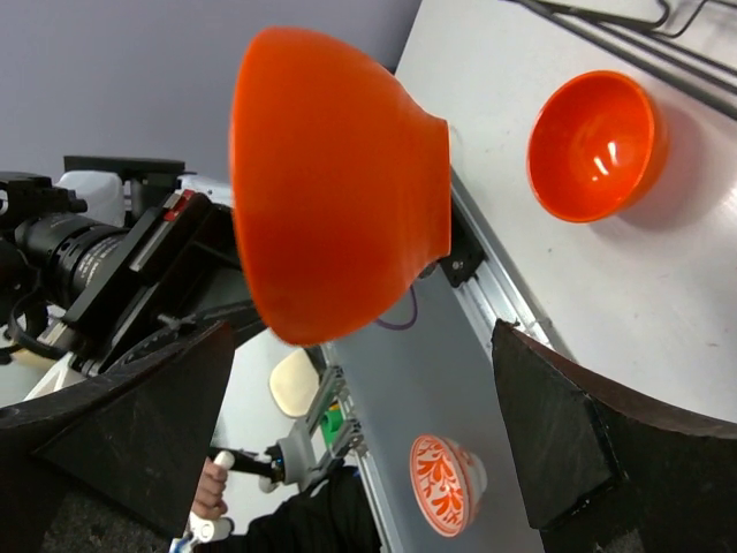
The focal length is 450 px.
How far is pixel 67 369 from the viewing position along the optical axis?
0.201 m

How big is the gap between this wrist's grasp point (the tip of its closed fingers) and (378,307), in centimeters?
0.9

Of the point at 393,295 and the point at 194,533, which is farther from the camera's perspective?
the point at 194,533

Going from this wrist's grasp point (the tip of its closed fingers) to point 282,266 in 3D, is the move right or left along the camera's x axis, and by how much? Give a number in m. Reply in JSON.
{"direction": "left", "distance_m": 0.021}

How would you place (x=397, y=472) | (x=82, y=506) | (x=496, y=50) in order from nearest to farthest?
(x=82, y=506)
(x=496, y=50)
(x=397, y=472)

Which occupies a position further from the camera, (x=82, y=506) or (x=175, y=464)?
(x=175, y=464)

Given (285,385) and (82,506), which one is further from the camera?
(285,385)

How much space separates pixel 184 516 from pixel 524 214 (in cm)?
43.4

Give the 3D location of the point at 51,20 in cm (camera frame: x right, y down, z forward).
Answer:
(-40.3, -31.3, 55.4)

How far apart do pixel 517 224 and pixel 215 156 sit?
537 mm

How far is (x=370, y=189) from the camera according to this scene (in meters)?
0.128

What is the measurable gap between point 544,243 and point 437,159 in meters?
0.341

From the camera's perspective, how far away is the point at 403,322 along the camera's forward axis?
707mm

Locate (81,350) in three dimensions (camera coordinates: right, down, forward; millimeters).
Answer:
(-131, 34, 198)

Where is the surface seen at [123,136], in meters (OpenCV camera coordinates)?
(-0.394, -0.213, 0.697)

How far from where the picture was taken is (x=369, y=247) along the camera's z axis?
13.2 cm

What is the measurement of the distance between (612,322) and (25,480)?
41.4 centimetres

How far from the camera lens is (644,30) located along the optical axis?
0.349m

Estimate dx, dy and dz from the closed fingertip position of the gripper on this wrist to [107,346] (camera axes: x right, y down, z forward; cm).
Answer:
(-11.6, 1.4, 5.3)

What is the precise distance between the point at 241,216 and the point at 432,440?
49.8 centimetres

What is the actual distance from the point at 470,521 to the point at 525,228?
324 mm

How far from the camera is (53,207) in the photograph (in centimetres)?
28.9

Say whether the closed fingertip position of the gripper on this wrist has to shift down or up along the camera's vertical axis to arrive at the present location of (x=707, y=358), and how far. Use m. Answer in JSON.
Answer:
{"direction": "down", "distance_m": 0.043}

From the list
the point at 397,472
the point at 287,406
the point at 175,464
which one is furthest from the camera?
the point at 287,406

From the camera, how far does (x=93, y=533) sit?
7.9 cm

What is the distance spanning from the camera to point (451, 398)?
1.981 feet

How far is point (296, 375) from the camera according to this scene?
1.586 meters
